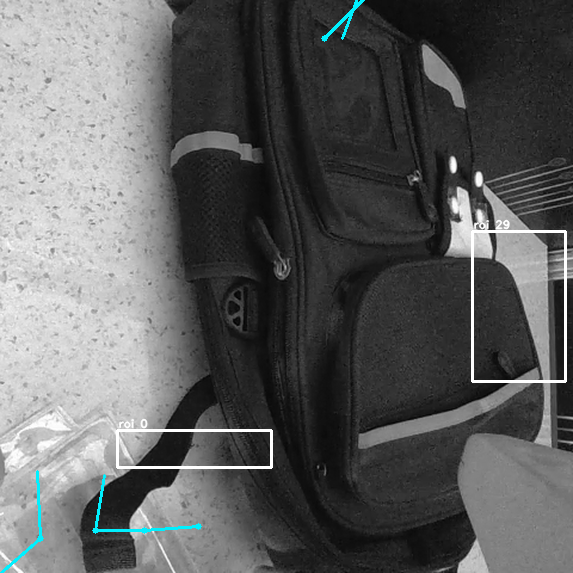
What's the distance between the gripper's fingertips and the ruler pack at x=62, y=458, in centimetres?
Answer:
18.0
